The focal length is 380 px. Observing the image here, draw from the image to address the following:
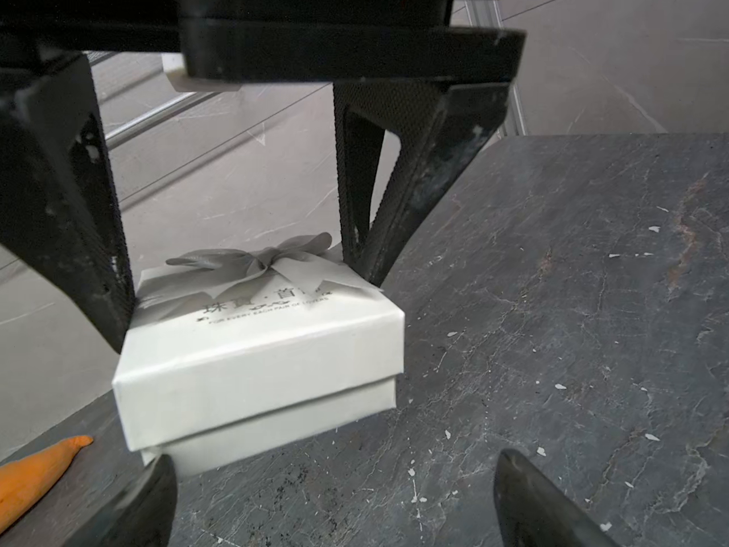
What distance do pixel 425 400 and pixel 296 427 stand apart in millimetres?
235

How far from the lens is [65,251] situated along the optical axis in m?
0.07

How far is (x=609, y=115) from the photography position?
0.64 m

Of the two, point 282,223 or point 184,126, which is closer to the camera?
point 184,126

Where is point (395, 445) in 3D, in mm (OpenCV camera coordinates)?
(22, 124, 301)

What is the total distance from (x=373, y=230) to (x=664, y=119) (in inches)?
25.45

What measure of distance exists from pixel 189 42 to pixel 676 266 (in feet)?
1.30

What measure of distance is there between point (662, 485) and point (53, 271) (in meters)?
0.28

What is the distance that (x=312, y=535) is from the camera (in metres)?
0.27

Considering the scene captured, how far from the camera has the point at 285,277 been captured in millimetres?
122

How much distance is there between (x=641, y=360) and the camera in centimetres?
28.0

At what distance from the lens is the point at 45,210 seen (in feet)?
0.22

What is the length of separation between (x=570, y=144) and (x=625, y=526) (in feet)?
1.76

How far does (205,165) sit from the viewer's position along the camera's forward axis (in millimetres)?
594

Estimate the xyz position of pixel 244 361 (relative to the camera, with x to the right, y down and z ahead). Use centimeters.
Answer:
(-3.0, 2.0, 9.3)

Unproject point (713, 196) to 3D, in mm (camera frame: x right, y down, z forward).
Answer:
(327, -68, 387)

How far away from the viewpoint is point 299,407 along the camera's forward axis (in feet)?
0.34

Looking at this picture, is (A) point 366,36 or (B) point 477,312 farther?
(B) point 477,312

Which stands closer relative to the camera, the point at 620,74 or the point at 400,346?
the point at 400,346

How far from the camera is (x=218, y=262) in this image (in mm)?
132

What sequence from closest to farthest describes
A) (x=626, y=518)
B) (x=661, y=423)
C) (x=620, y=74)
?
(x=626, y=518), (x=661, y=423), (x=620, y=74)

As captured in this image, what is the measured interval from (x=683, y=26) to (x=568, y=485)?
0.56 metres

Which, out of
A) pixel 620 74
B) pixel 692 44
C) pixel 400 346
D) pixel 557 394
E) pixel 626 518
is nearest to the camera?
pixel 400 346
